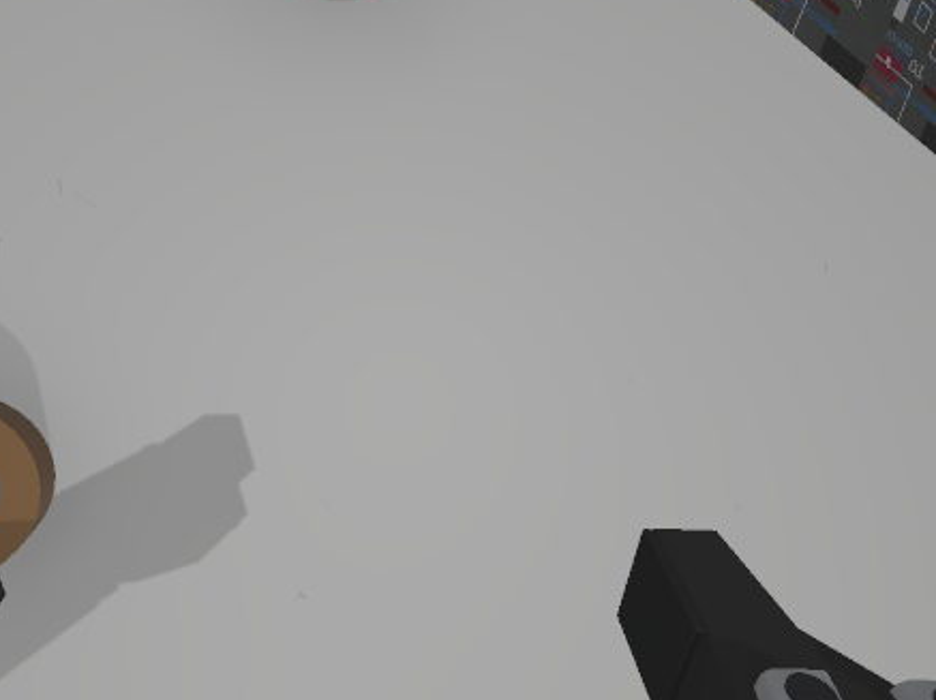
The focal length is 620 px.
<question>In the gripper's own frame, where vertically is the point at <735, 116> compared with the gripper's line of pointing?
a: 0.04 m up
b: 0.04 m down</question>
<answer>a</answer>
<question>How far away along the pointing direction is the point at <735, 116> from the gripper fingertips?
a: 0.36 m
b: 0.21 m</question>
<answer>b</answer>
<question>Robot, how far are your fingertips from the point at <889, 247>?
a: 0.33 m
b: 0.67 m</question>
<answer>a</answer>
